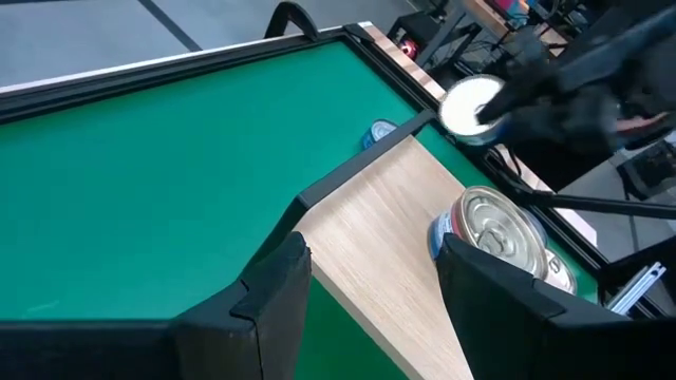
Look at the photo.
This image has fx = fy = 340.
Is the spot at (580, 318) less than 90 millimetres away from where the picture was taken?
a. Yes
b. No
a.
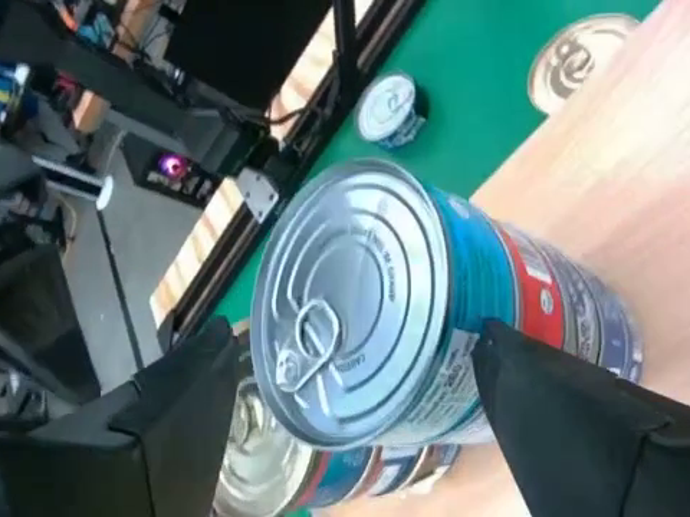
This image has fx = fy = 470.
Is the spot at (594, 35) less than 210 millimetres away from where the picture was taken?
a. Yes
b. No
b.
